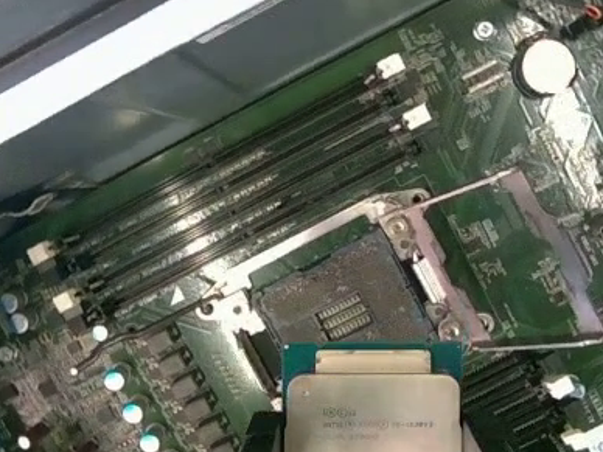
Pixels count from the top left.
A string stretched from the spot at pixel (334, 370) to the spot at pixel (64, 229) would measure 144 millimetres.
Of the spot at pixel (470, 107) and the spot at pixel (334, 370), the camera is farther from the spot at pixel (470, 107).
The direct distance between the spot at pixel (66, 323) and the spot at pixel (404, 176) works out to 149 millimetres.
